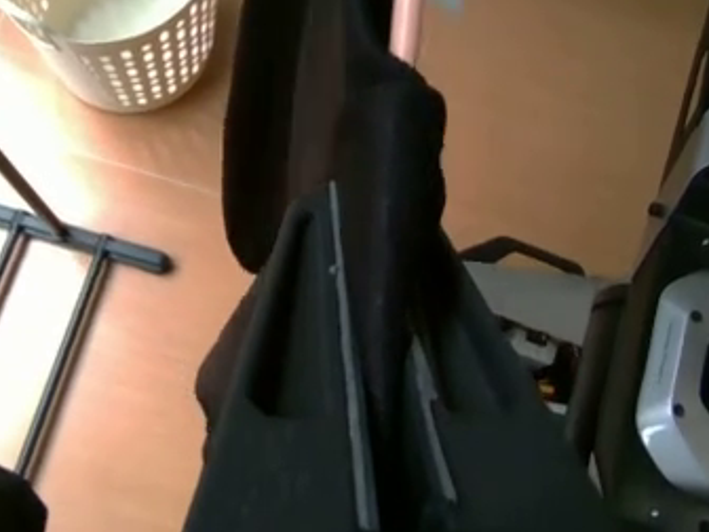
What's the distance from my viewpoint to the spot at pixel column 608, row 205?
136.9 cm
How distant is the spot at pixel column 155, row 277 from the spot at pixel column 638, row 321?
92.3 cm
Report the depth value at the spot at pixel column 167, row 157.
127.7 cm
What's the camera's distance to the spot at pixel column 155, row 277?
121.6 cm
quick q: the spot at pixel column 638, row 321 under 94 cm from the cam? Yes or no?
yes
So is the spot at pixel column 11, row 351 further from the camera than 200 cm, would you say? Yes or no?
no
